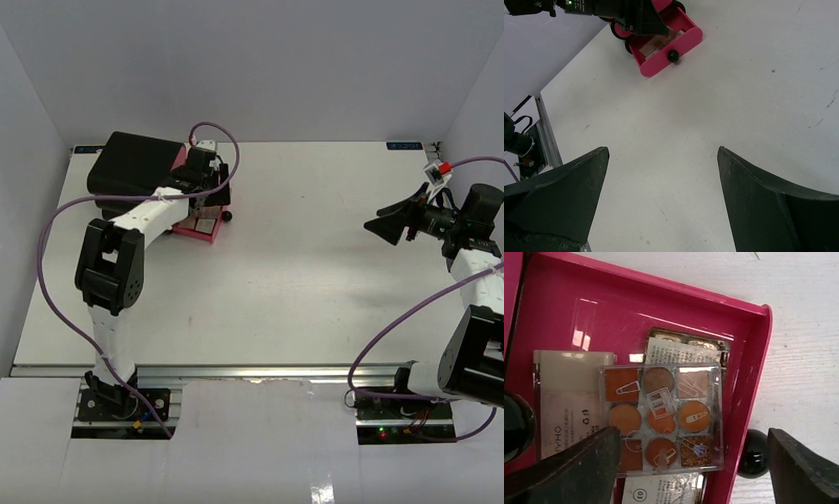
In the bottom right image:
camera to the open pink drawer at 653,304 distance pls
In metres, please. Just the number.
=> 0.214
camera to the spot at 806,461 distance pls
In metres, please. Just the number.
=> 0.095
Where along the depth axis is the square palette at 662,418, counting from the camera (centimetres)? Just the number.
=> 20.1
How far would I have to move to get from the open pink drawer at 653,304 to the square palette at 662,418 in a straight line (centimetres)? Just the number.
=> 7.3
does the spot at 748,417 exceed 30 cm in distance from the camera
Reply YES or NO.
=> NO.
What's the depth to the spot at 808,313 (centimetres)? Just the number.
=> 22.1
